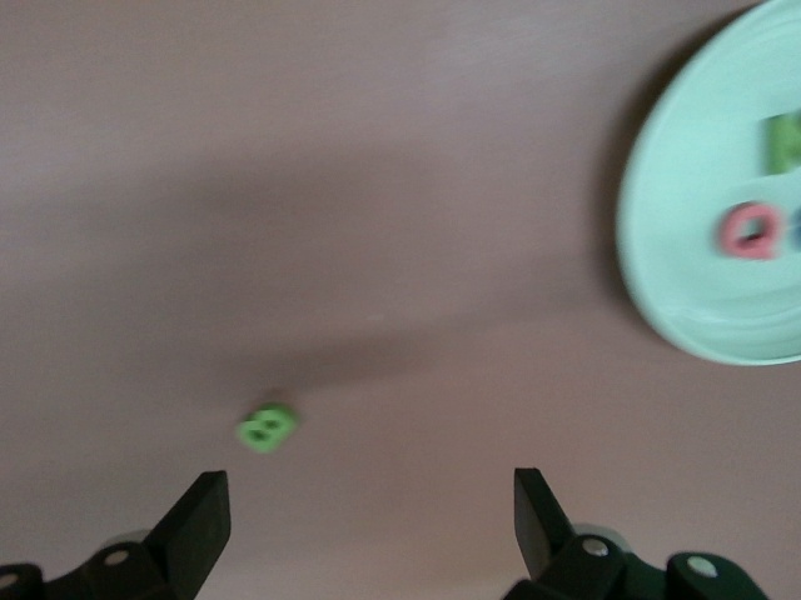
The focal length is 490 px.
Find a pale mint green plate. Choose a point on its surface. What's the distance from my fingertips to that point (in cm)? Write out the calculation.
Where the fingertips would meet: pixel (371, 478), depth ~ 16.4 cm
Pale mint green plate: pixel (727, 309), depth ~ 28.7 cm
Ahead = object depth - fingertip depth = 28.7 - 16.4 = 12.3 cm
Right of the fingertips ~ 20.5 cm
Down from the fingertips ~ -5.5 cm
Total distance = sqrt(ahead**2 + right**2 + down**2) = sqrt(12.3**2 + 20.5**2 + (-5.5)**2) = 24.5 cm
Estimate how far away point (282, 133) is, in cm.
24.8
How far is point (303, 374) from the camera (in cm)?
29.7
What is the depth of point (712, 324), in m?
0.286
